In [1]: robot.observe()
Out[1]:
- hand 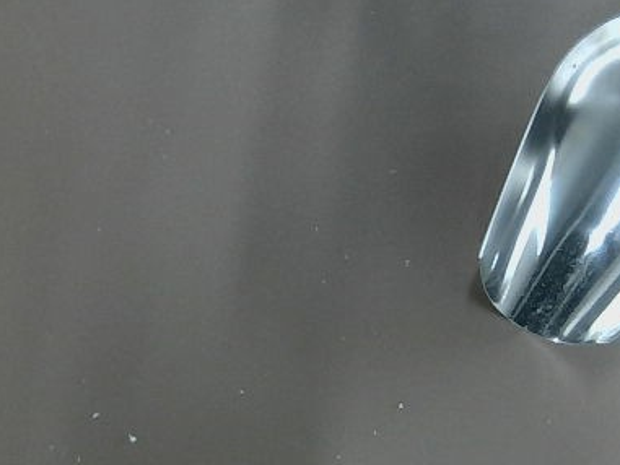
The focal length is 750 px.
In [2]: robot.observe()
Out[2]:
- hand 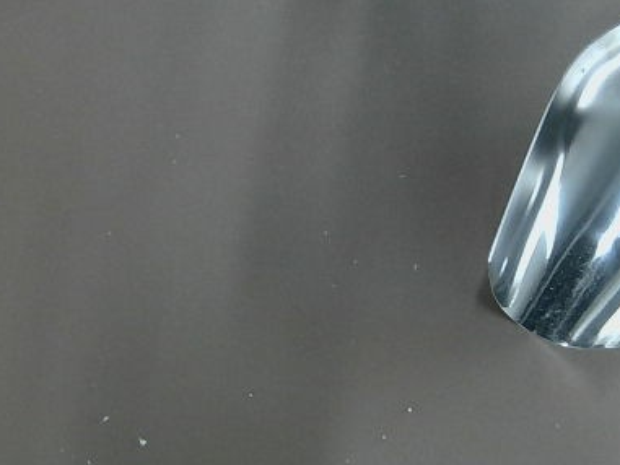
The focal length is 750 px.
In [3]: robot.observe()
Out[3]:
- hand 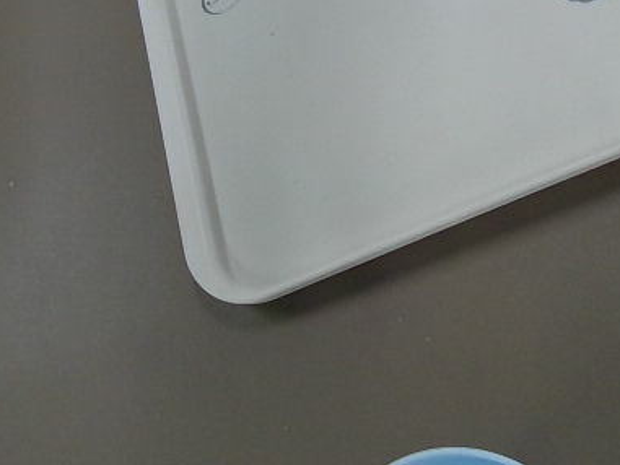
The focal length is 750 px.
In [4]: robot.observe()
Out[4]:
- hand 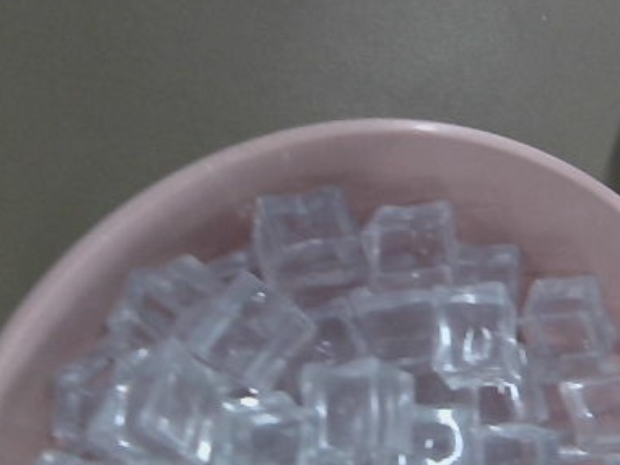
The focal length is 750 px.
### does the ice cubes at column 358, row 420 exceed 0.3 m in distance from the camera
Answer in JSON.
{"answer": false}

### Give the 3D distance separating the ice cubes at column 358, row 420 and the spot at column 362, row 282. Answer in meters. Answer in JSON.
{"answer_m": 0.039}

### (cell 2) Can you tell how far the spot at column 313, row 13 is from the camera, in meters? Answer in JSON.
{"answer_m": 0.358}

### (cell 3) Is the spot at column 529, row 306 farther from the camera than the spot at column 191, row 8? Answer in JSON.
{"answer": false}

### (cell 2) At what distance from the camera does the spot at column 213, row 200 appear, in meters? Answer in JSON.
{"answer_m": 0.347}

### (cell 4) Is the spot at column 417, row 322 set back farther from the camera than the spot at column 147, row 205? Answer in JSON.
{"answer": true}

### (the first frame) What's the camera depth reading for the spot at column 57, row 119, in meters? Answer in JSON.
{"answer_m": 0.356}

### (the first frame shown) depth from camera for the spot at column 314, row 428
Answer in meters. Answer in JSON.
{"answer_m": 0.325}

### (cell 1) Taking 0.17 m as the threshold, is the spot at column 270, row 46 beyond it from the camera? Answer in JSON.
{"answer": true}

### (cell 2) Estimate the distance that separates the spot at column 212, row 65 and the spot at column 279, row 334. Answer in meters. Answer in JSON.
{"answer_m": 0.129}

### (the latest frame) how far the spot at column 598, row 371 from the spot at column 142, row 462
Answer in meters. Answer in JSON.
{"answer_m": 0.125}

